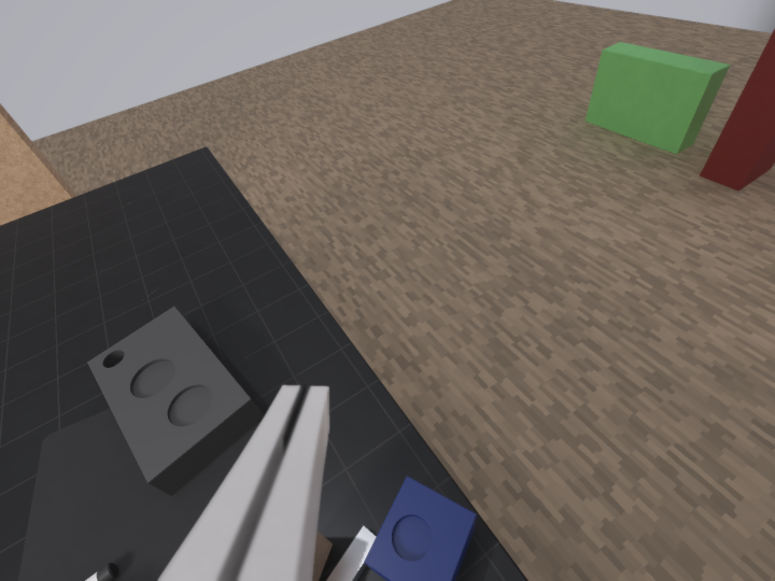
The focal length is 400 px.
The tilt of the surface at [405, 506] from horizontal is 0°.
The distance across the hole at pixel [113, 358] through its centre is 0.9 inches.
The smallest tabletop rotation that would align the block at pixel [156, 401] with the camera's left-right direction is 45°.
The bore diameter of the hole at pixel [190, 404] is 1.7 inches.
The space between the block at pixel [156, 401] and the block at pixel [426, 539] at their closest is 6.5 inches.
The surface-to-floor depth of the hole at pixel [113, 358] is 0.6 inches.
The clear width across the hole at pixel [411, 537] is 1.1 inches.
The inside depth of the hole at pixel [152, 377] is 0.2 inches.
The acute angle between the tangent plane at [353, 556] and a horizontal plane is 0°.
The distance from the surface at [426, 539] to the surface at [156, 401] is 11.1 inches.
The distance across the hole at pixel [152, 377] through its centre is 1.8 inches.
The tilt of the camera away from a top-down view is 43°.
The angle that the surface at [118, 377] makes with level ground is 0°.
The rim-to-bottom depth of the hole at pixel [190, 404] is 0.2 inches.
